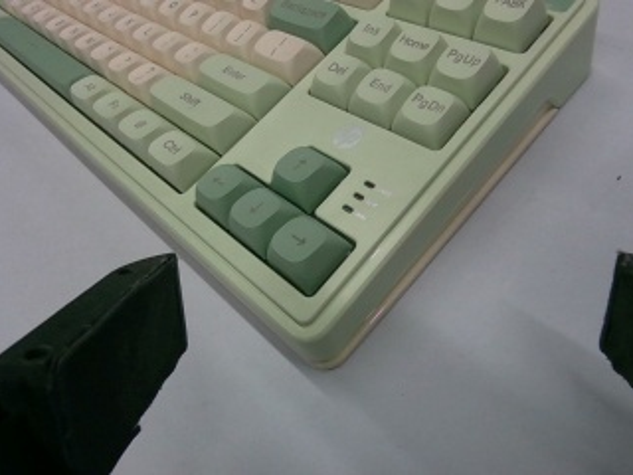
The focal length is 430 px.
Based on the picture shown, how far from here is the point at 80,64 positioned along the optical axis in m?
0.21

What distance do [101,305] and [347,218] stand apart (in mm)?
68

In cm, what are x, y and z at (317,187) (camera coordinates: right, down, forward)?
(0.1, -1.5, 12.8)

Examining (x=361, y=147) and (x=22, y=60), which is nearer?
(x=361, y=147)

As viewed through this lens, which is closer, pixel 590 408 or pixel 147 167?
pixel 590 408

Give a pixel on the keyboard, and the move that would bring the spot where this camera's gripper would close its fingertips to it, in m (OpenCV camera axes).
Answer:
[260, 90], offset (-0.038, -0.059, 0.045)

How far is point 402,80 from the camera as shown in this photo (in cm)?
13.4

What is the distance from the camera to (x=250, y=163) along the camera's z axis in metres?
0.15

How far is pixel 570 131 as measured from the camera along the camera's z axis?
0.477ft

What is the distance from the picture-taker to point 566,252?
0.12 m

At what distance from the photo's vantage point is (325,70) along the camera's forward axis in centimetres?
14.9

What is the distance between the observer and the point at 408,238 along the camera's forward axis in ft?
0.39

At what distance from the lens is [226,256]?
129mm

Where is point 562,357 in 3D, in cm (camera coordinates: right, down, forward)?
(6.5, 3.1, 10.7)

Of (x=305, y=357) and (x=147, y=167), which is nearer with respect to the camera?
(x=305, y=357)

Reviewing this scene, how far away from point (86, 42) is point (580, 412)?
25.1 centimetres

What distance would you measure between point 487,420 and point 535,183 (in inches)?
3.08

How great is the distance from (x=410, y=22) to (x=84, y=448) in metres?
0.16
